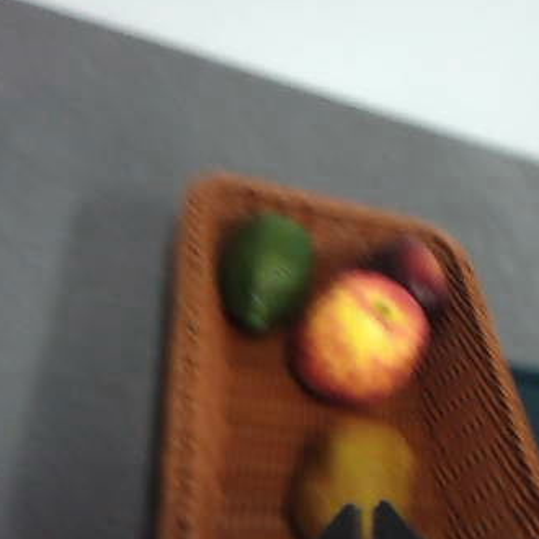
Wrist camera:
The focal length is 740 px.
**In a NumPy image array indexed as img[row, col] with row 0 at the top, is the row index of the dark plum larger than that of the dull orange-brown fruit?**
no

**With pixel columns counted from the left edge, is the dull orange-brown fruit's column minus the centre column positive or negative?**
positive

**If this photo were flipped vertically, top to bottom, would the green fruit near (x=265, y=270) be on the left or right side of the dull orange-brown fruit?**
left

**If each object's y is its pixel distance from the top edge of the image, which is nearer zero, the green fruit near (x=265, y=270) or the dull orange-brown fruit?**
the green fruit

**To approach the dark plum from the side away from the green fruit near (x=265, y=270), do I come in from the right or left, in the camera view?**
right

